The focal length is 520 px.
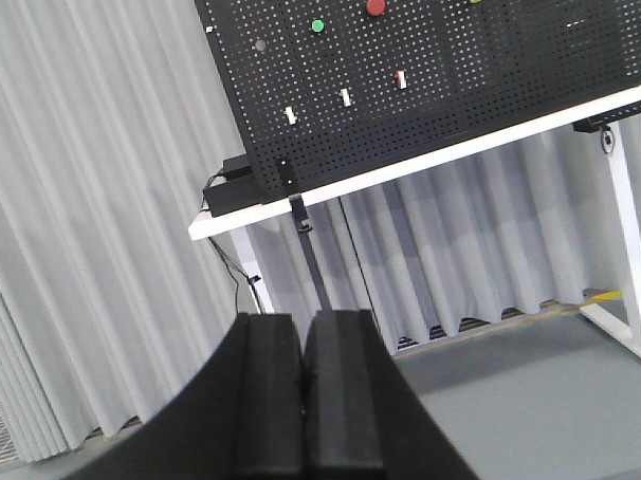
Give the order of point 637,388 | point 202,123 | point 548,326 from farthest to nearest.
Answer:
1. point 548,326
2. point 202,123
3. point 637,388

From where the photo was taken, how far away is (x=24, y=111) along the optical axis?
5.815 feet

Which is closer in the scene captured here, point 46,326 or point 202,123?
point 202,123

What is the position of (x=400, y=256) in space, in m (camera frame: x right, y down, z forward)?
(0.296, 0.060, 1.944)

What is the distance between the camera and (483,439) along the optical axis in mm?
1514

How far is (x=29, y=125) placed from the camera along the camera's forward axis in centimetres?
178.4

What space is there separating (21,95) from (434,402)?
1.732 meters

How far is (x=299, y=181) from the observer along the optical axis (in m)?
1.179

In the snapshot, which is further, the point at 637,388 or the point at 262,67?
the point at 637,388

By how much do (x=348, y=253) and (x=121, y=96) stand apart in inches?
38.56

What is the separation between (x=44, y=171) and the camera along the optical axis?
5.987ft

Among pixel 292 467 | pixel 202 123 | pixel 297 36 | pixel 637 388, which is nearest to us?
pixel 292 467

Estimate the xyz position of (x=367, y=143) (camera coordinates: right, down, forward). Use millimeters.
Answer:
(106, -218, 1167)

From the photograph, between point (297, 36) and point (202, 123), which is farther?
point (202, 123)

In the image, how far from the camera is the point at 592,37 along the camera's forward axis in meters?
1.138

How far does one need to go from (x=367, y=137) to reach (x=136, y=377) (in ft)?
4.660

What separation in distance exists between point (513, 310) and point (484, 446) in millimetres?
714

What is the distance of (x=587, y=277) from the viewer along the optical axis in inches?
80.56

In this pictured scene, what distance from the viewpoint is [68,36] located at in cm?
174.4

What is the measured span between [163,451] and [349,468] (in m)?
0.025

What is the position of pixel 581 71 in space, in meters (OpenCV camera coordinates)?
(0.571, -0.371, 1.155)

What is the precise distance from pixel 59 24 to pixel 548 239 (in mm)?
1889

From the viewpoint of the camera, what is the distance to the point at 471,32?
1124 millimetres
